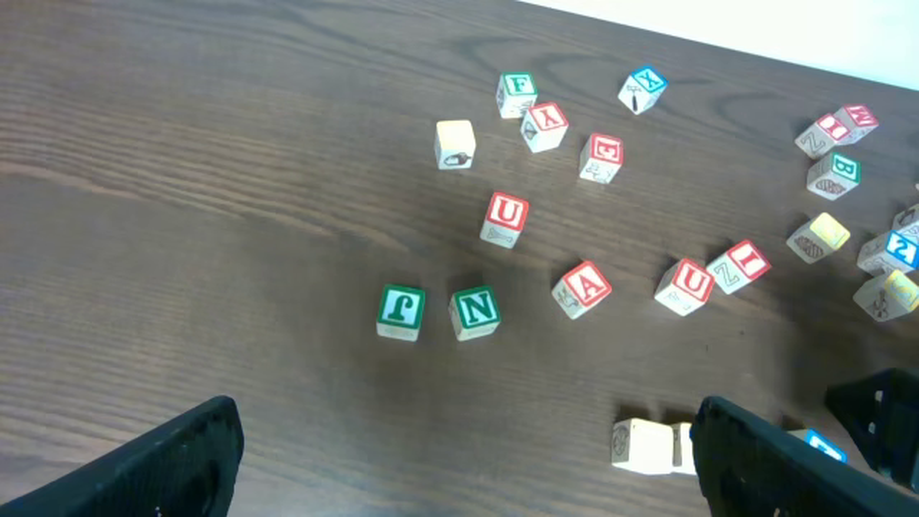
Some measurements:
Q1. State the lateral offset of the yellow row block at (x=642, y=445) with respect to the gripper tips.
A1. Estimate: 12.1 centimetres right.

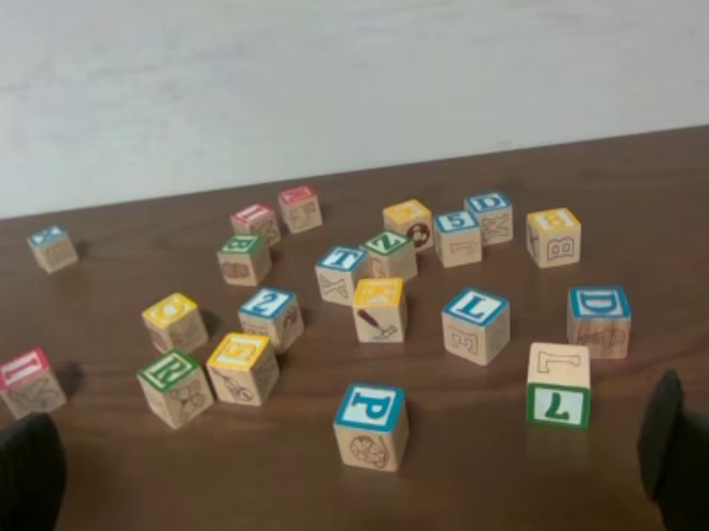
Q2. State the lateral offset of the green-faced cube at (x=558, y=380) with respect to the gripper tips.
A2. Estimate: 10.3 centimetres right.

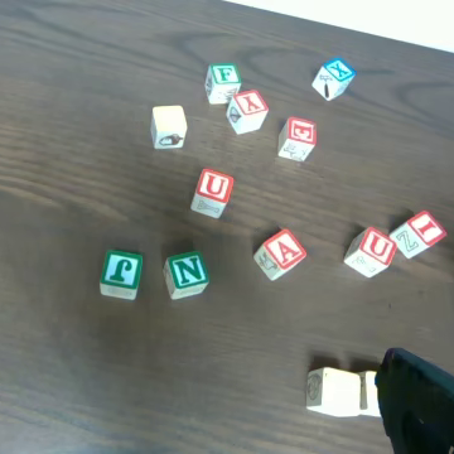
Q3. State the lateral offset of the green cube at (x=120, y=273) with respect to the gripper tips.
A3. Estimate: 4.4 centimetres left.

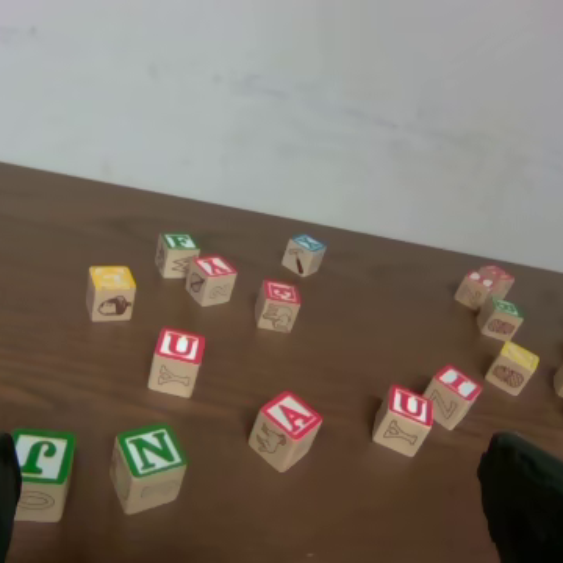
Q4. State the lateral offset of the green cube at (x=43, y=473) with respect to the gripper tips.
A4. Estimate: 9.3 centimetres left.

